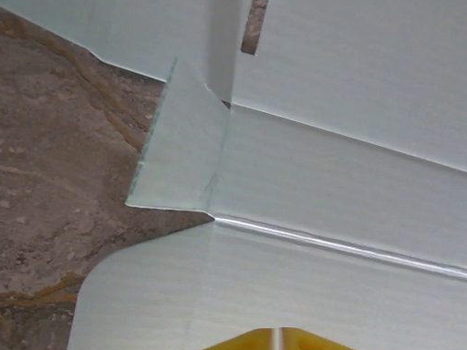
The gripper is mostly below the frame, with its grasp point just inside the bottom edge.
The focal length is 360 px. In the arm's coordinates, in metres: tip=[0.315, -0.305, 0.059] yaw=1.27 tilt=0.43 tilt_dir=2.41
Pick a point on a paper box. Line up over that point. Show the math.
Paper box: pixel (385, 187)
Spot straight below the gripper: (255, 303)
Gap right in the image ≈ 0.050 m
Gap up in the image ≈ 0.043 m
Image right, in the arm's axes = (cos(yaw), sin(yaw)) = (cos(1.27), sin(1.27)) = (0.296, 0.955)
Image up, in the arm's axes = (-sin(yaw), cos(yaw)) = (-0.955, 0.296)
Move = gap right × image right + gap up × image up = 0.050 × (0.296, 0.955) + 0.043 × (-0.955, 0.296) = (-0.026, 0.060) m
New position = tip + move = (0.315, -0.305) + (-0.026, 0.060) = (0.289, -0.245) m
Distance to move = √((-0.026)² + 0.060²) = 0.065 m
Lined up to begin with (within 0.02 m)? 0.065 ≥ 0.02, so no
